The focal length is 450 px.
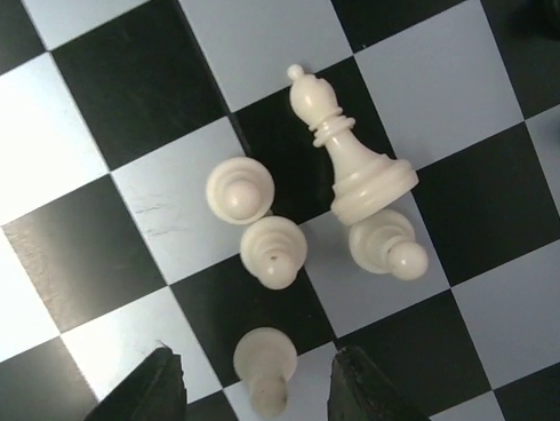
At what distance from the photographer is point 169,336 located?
0.11 metres

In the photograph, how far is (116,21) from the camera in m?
0.10

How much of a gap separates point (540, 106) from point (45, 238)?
0.412 feet

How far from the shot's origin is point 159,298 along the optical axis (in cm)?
11.2

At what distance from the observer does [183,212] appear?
110 millimetres

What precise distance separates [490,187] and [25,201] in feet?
0.38

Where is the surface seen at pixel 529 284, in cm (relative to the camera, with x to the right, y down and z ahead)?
(6.4, 1.9, 11.8)

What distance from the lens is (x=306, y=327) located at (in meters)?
0.12

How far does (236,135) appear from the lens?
10.8 cm

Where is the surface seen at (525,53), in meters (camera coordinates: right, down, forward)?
(0.058, -0.037, 0.109)

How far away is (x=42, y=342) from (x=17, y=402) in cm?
1.9

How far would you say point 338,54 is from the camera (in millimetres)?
106

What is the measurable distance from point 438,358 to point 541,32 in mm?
84

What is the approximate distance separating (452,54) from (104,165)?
87 mm

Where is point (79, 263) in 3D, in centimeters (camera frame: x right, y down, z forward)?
(-5.1, 1.3, 11.0)

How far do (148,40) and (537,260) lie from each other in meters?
0.11

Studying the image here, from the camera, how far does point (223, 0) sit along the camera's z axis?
0.338 ft

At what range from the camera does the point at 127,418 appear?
0.198 ft
